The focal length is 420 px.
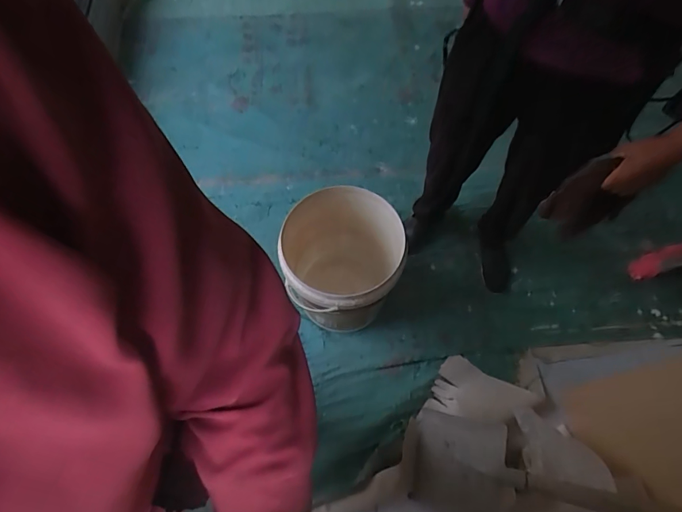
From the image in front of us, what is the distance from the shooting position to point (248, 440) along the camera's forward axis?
0.933 feet

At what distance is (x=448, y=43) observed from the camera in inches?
31.49

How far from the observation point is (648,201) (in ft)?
4.20

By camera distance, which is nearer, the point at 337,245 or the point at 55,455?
the point at 55,455

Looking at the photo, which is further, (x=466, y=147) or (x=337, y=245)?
(x=337, y=245)

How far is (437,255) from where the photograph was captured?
1375mm

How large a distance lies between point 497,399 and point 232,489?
1.00 m

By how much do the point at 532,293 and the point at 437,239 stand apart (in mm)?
339

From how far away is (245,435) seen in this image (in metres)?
0.28

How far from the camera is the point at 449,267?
53.83 inches

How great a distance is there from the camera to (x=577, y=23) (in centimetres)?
58.9

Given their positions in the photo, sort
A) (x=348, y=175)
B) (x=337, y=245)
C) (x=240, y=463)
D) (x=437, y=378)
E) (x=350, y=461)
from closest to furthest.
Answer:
(x=240, y=463)
(x=350, y=461)
(x=437, y=378)
(x=337, y=245)
(x=348, y=175)

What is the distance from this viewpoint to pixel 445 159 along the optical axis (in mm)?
1039

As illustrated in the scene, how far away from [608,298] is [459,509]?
2.344 feet

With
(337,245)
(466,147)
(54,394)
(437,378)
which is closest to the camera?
(54,394)

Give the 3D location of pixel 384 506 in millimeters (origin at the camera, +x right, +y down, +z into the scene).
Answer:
(111, 630, 1053)

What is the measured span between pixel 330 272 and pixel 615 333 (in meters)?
0.87

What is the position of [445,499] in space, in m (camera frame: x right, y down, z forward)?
(0.260, 0.607, 1.043)

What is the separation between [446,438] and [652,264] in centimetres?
80.5

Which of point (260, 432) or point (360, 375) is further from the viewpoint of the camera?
point (360, 375)

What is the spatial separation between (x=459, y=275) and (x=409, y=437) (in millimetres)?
525

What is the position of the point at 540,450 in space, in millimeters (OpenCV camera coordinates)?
(438, 427, 918)

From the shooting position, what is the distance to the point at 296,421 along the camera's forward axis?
0.30 metres
